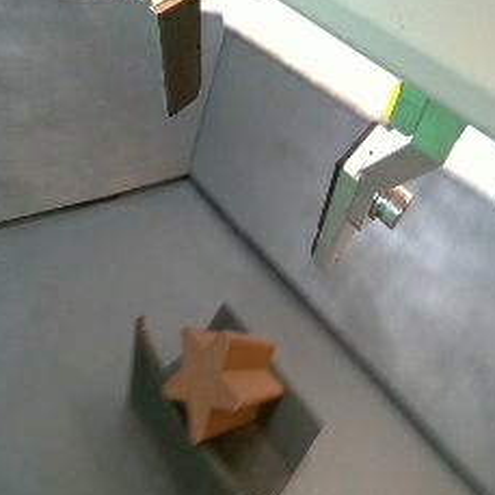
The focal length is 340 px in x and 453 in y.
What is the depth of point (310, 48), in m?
0.567
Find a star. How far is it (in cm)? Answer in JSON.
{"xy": [223, 383], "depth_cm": 20.4}
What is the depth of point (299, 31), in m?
0.573
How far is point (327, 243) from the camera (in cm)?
11.8
